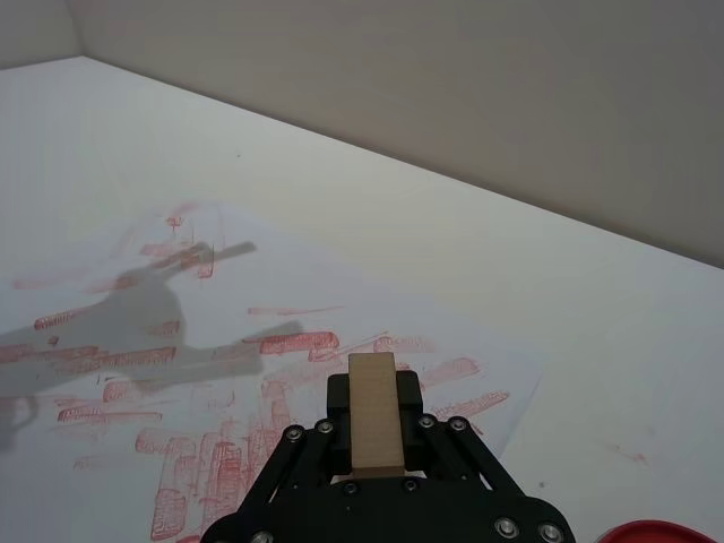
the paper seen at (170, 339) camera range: 23.7 centimeters
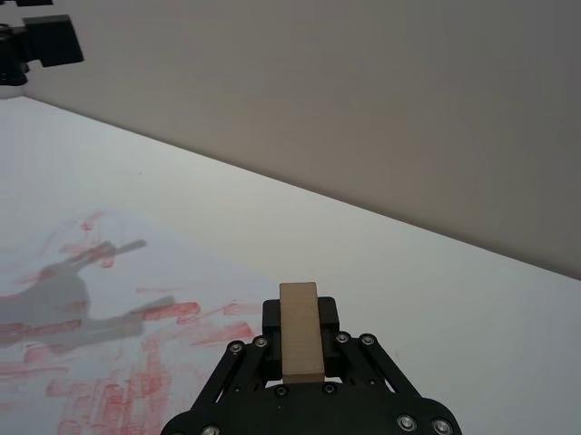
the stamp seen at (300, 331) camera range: 14.8 centimeters
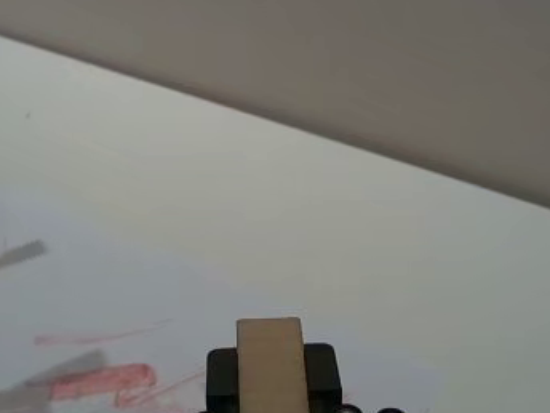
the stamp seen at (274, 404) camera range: 14.9 centimeters
